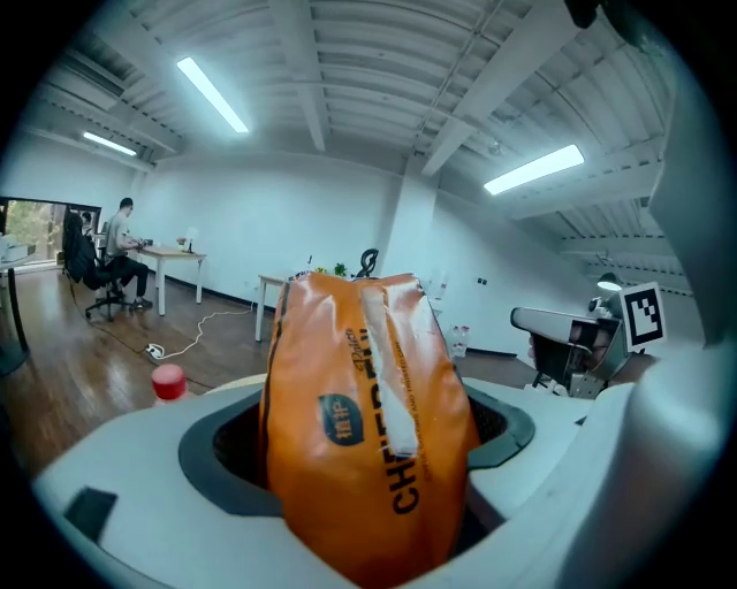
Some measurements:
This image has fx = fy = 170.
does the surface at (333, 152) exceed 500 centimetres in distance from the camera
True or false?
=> False.
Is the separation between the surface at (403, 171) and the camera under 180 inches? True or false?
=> True.
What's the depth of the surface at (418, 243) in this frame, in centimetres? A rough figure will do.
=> Approximately 230 centimetres.
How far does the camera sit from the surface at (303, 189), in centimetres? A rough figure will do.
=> Approximately 228 centimetres.
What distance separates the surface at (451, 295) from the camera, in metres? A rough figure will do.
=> Approximately 2.51 metres.
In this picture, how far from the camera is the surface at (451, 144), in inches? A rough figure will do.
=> Approximately 54 inches.
